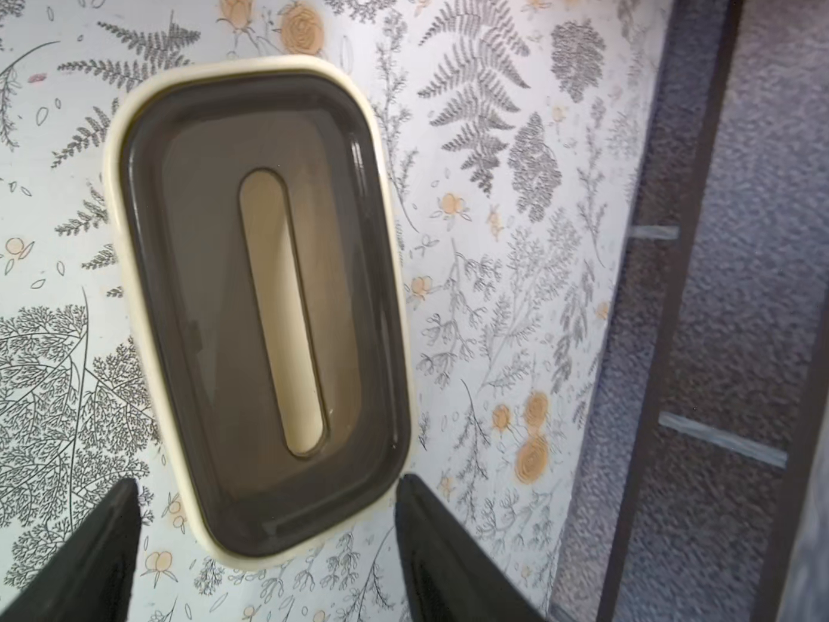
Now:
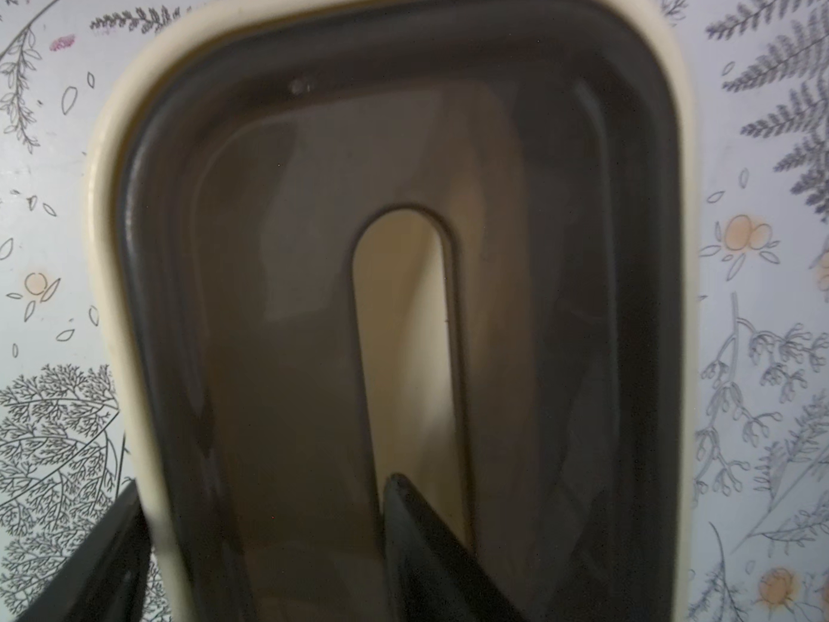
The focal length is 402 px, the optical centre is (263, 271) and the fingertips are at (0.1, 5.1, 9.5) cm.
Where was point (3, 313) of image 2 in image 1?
out of view
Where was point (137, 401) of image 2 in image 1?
[139, 303]
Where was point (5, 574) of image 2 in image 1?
out of view
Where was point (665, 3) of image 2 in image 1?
[396, 78]
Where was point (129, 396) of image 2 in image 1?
[135, 300]
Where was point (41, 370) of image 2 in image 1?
[18, 312]
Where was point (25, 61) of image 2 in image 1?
[9, 89]
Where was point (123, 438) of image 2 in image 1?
[83, 358]
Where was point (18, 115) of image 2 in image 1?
[3, 125]
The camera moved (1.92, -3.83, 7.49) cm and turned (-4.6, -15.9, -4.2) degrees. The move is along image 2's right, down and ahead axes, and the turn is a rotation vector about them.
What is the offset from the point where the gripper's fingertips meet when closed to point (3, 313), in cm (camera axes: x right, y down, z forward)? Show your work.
Match in image 1: out of view, so can't triangulate
Depth by eye ≈ 14.2 cm
Right of the camera = (x - centre x) * depth / focal length = (3 - 263) * 14.2 / 402 = -9.2 cm
Down from the camera = (y - centre y) * depth / focal length = (313 - 271) * 14.2 / 402 = 1.5 cm
Offset = (right, down, depth) - fingertips = (-9.2, 1.5, 14.2) - (0.1, 5.1, 9.5) = (-9.3, -3.6, 4.7) cm
Would closing now pinch that exact spot? no
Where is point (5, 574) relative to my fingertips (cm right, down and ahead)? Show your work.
Match in image 1: out of view, so can't triangulate
Depth by eye ≈ 15.8 cm
Right of the camera ≈ -10.2 cm
Down from the camera ≈ 11.2 cm
Offset = (right, down, depth) - fingertips = (-10.2, 11.2, 15.8) - (0.1, 5.1, 9.5) = (-10.3, 6.1, 6.3) cm
Would closing now pinch that exact spot? no
